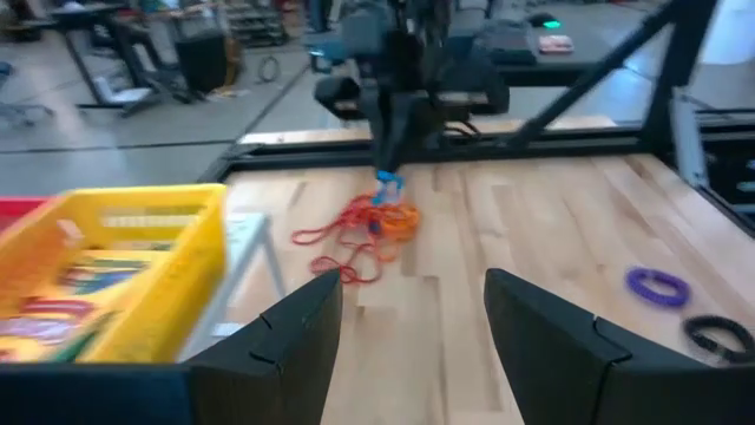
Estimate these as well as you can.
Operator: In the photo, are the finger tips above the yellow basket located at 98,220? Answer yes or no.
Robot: No
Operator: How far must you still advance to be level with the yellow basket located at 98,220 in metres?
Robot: Approx. 0.138 metres
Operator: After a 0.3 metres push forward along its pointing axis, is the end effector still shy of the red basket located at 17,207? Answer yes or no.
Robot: No
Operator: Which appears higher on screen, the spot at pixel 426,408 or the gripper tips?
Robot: The gripper tips
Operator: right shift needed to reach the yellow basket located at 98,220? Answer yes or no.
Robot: No
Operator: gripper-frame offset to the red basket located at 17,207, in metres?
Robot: 0.250 metres to the left; 0.024 metres down; 0.138 metres forward
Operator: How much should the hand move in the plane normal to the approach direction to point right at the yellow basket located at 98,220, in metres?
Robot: 0.198 metres to the left; 0.033 metres down
